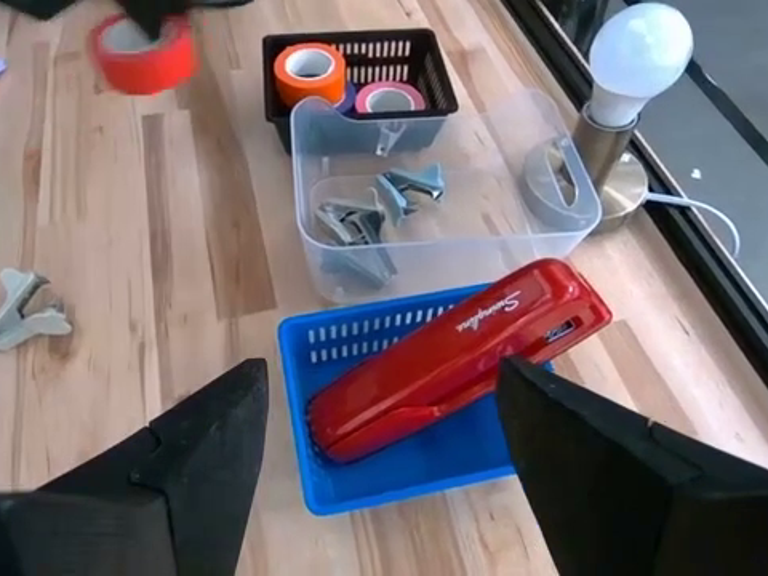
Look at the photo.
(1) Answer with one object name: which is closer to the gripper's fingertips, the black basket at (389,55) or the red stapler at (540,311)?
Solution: The red stapler
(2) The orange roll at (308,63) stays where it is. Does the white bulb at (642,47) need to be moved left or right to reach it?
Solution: Left
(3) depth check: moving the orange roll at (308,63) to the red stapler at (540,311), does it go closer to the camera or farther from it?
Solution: Closer
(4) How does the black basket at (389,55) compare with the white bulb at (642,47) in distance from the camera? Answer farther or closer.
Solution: Farther
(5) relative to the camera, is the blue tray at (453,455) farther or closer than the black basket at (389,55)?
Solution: Closer
